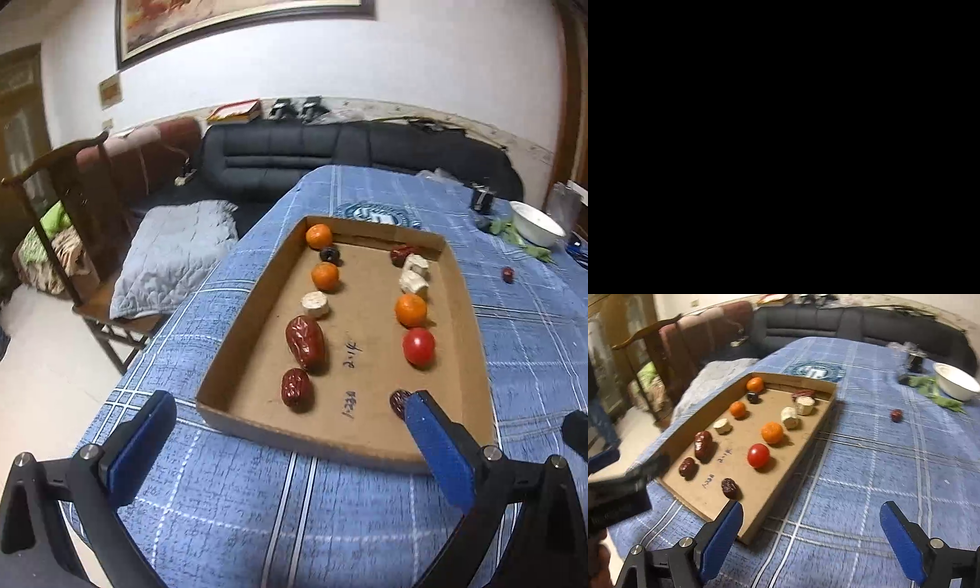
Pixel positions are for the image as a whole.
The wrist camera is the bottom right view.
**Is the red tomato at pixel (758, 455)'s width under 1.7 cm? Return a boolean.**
False

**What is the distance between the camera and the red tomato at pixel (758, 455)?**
That's 23.4 cm.

